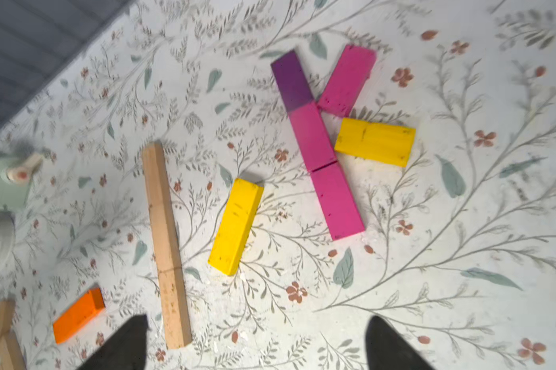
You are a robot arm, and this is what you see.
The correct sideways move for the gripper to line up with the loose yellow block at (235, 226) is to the left.
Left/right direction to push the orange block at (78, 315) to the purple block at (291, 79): right.
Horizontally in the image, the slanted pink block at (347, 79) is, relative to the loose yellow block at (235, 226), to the right.
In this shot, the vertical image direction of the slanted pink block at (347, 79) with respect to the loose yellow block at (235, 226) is up.
